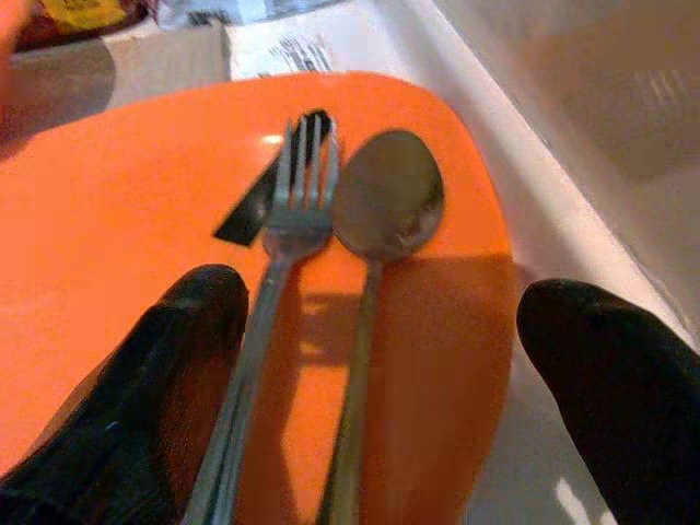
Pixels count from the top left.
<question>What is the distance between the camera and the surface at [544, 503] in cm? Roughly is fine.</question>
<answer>10 cm</answer>
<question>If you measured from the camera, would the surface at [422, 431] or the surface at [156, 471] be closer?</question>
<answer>the surface at [156, 471]</answer>
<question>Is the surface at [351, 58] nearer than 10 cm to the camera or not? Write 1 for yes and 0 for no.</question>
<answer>0</answer>
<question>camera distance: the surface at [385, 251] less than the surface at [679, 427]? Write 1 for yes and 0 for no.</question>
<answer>0</answer>
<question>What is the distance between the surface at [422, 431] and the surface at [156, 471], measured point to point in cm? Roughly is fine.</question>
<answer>7 cm</answer>
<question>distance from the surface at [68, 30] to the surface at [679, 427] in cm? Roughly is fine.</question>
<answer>36 cm</answer>
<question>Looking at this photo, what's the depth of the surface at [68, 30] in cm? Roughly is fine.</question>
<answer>28 cm</answer>
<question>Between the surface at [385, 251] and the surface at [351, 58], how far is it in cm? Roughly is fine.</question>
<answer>15 cm</answer>
